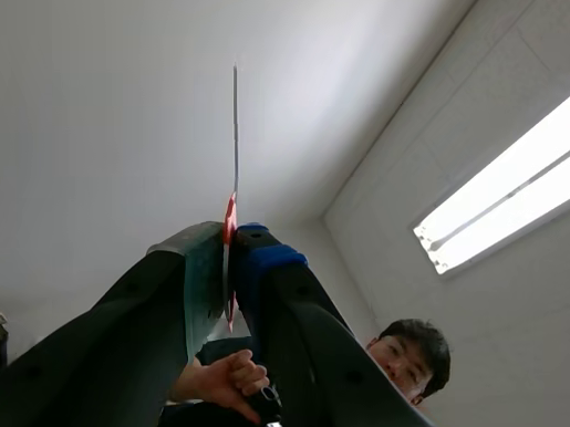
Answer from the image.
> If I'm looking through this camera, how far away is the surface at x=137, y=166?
about 1.49 m
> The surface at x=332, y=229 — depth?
about 2.55 m
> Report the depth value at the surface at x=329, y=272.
about 2.51 m
